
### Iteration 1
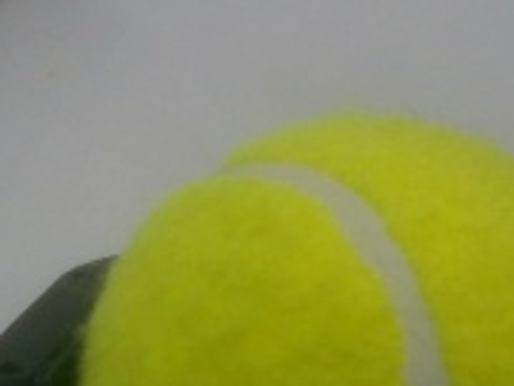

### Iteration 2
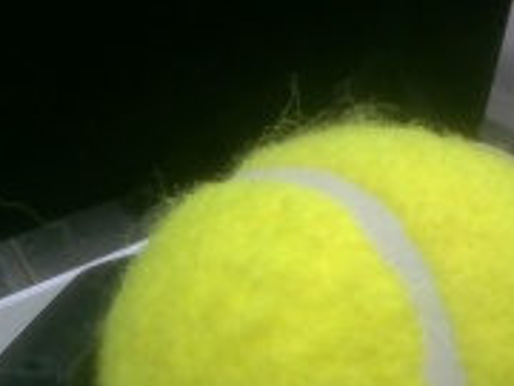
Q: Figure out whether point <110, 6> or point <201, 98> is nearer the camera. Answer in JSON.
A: {"value": "point <110, 6>"}
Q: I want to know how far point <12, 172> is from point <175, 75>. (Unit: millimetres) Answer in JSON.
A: {"value_mm": 348}
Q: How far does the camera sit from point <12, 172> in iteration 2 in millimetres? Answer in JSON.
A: {"value_mm": 1156}
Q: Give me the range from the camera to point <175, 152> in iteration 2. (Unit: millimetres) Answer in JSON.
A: {"value_mm": 1317}
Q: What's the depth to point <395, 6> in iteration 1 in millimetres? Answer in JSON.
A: {"value_mm": 183}
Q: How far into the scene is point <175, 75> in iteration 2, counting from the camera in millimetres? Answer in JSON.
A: {"value_mm": 1218}
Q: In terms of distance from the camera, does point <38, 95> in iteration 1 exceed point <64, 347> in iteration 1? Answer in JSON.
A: {"value": true}
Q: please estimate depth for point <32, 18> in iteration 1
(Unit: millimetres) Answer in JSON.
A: {"value_mm": 189}
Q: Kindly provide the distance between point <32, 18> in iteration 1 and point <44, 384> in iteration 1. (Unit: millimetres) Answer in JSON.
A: {"value_mm": 151}
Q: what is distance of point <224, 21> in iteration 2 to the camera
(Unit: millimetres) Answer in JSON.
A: {"value_mm": 1204}
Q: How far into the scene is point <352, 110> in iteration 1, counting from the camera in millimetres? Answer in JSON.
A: {"value_mm": 156}
